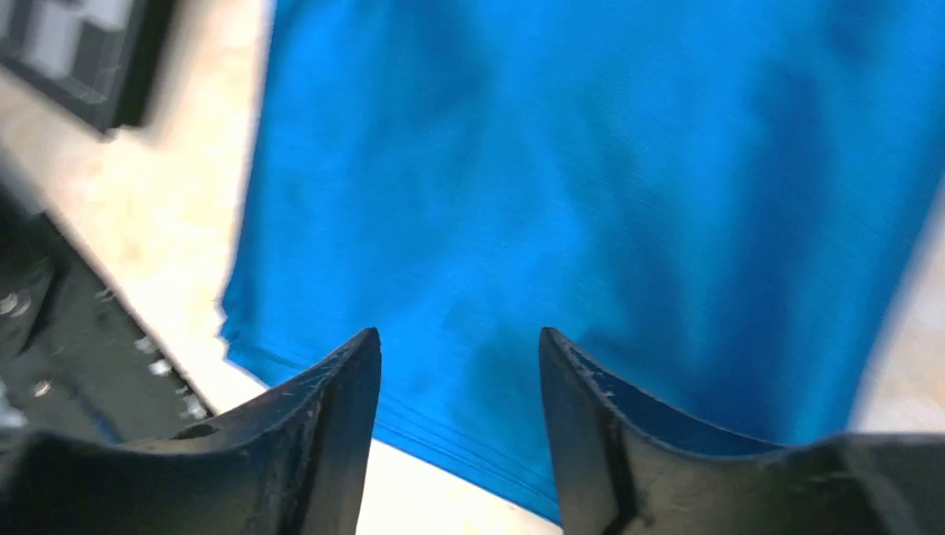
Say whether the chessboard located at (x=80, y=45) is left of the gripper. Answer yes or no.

Yes.

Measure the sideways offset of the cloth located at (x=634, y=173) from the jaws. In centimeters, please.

Maybe 6cm right.

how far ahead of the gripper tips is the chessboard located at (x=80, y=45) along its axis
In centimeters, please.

Looks like 17cm.

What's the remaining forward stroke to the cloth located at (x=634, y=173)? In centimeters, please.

It's 4cm.

